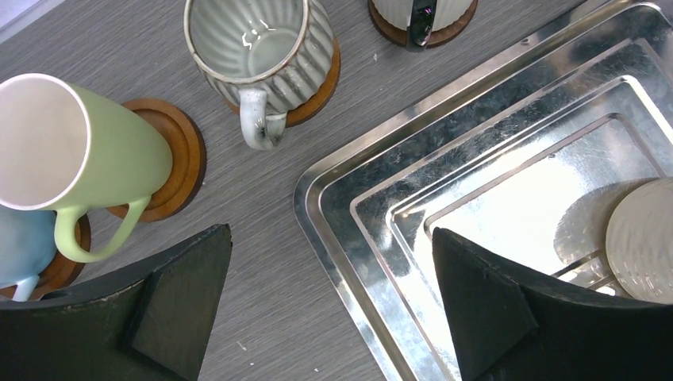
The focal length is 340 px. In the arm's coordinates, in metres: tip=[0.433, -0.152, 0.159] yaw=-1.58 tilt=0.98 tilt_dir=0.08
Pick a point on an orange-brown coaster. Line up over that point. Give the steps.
Orange-brown coaster: pixel (171, 122)
Spot straight below the gripper: (354, 231)
Offset right in the image ≈ -0.158 m
Offset up in the image ≈ 0.095 m
Image right, in the arm's axes = (cos(yaw), sin(yaw)) = (cos(-1.58), sin(-1.58)) = (-0.009, -1.000)
Image up, in the arm's axes = (-sin(yaw), cos(yaw)) = (1.000, -0.009)
Move = offset right × image right + offset up × image up = -0.158 × (-0.009, -1.000) + 0.095 × (1.000, -0.009) = (0.096, 0.157) m
Goal = tip + move = (0.433, -0.152) + (0.096, 0.157) = (0.529, 0.005) m
Distance to move = √(0.096² + 0.157²) = 0.184 m
Lined up before moving (within 0.02 m)? 0.184 ≥ 0.02, so no
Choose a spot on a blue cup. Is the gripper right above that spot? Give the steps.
Blue cup: pixel (26, 225)
Spot straight below the gripper: (354, 231)
Offset right in the image ≈ -0.264 m
Offset up in the image ≈ 0.004 m
Image right, in the arm's axes = (cos(yaw), sin(yaw)) = (cos(-1.58), sin(-1.58)) = (-0.009, -1.000)
Image up, in the arm's axes = (-sin(yaw), cos(yaw)) = (1.000, -0.009)
Move = offset right × image right + offset up × image up = -0.264 × (-0.009, -1.000) + 0.004 × (1.000, -0.009) = (0.006, 0.264) m
Goal = tip + move = (0.433, -0.152) + (0.006, 0.264) = (0.439, 0.112) m
Distance to move = √(0.006² + 0.264²) = 0.264 m
Lined up (within 0.02 m)? 0.264 ≥ 0.02, so no
